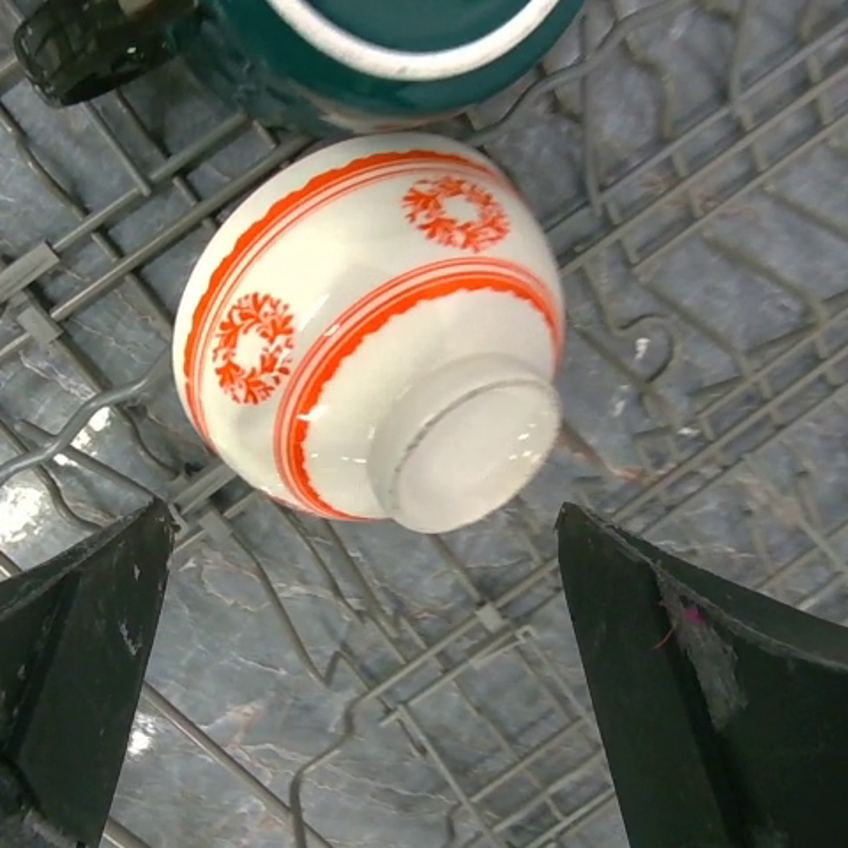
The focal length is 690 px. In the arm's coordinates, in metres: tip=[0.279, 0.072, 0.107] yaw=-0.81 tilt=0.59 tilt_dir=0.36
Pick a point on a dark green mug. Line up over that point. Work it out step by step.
Dark green mug: at (313, 66)
Where the gripper would land: (343, 486)
Gap right in the image ~ -0.008 m
Gap up in the image ~ 0.089 m
Image right, in the arm's axes = (cos(yaw), sin(yaw)) = (cos(-0.81), sin(-0.81)) = (0.689, -0.724)
Image up, in the arm's axes = (-sin(yaw), cos(yaw)) = (0.724, 0.689)
Move = gap right * image right + gap up * image up = -0.008 * (0.689, -0.724) + 0.089 * (0.724, 0.689) = (0.059, 0.067) m
Goal = tip + move = (0.279, 0.072) + (0.059, 0.067) = (0.338, 0.139) m
Length of the move = sqrt(0.059**2 + 0.067**2) = 0.089 m
Lined up already (within 0.02 m)? 0.089 >= 0.02, so no
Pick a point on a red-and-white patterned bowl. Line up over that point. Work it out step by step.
Red-and-white patterned bowl: at (368, 331)
Where the gripper would land: (343, 486)
Gap right in the image ~ 0.005 m
Gap up in the image ~ 0.039 m
Image right, in the arm's axes = (cos(yaw), sin(yaw)) = (cos(-0.81), sin(-0.81)) = (0.689, -0.724)
Image up, in the arm's axes = (-sin(yaw), cos(yaw)) = (0.724, 0.689)
Move = gap right * image right + gap up * image up = 0.005 * (0.689, -0.724) + 0.039 * (0.724, 0.689) = (0.032, 0.023) m
Goal = tip + move = (0.279, 0.072) + (0.032, 0.023) = (0.311, 0.095) m
Length of the move = sqrt(0.032**2 + 0.023**2) = 0.039 m
Lined up already (within 0.02 m)? 0.039 >= 0.02, so no
